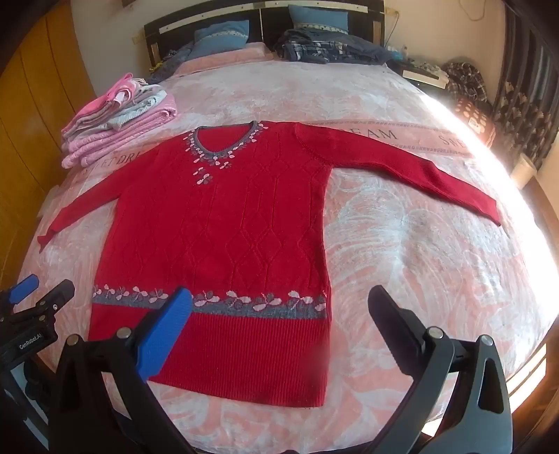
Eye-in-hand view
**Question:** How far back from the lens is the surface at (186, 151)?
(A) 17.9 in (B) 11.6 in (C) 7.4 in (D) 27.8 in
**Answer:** (A)

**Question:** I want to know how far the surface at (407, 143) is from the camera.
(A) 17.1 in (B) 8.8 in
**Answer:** (A)

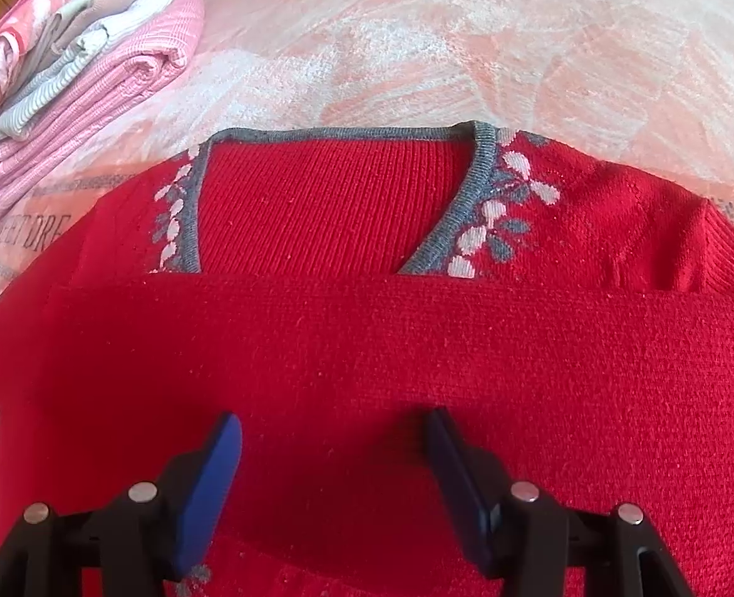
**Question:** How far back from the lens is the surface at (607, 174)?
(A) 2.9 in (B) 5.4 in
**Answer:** (B)

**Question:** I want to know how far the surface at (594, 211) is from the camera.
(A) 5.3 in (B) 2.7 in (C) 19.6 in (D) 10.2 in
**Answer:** (A)

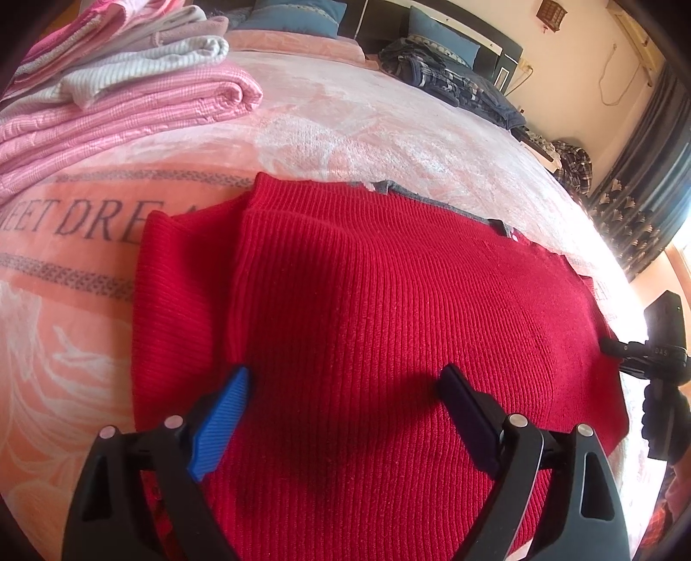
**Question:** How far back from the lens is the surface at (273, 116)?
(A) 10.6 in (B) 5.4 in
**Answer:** (A)

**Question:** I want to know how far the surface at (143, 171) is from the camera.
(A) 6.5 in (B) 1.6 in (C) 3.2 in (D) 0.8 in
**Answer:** (A)

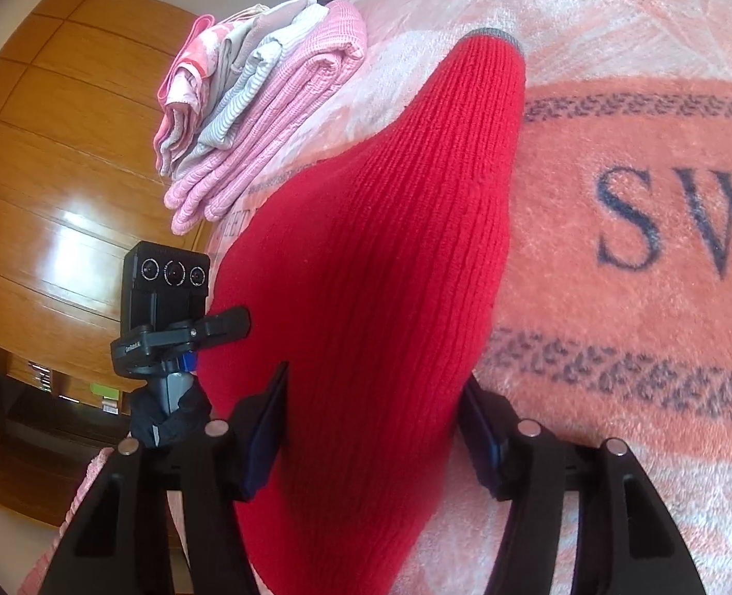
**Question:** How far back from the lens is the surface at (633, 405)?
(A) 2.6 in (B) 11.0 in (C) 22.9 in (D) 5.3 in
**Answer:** (A)

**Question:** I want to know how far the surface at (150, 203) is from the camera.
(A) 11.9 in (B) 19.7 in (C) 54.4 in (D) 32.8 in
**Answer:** (C)

